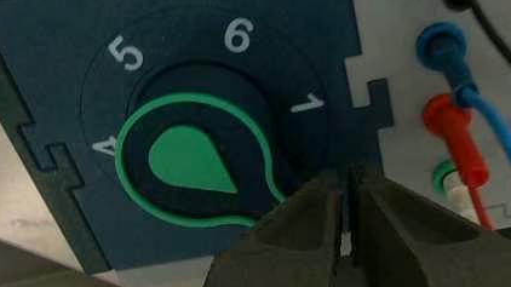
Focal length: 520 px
Width across the green knob, please. A rough figure will do.
0.02 meters, roughly.
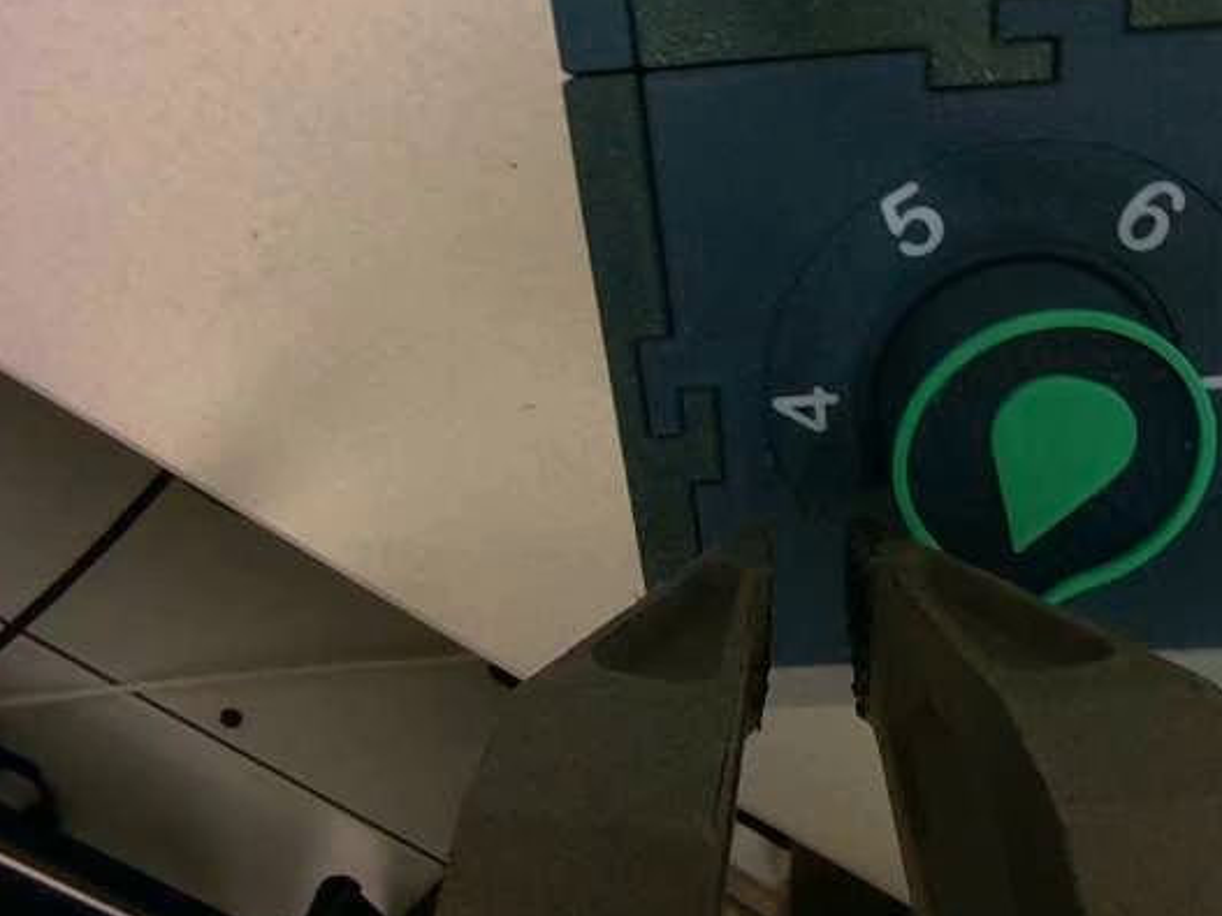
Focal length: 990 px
Width across the knob, please. A rough figure will do.
0.04 meters, roughly.
